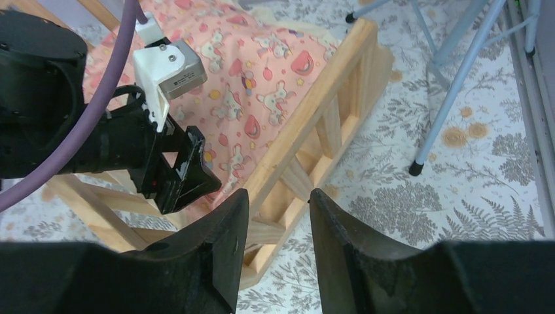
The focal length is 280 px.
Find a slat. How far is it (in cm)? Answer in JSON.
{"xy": [295, 179], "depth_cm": 30.1}
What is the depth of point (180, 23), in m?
0.445
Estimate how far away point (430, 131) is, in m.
0.437
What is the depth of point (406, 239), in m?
0.469
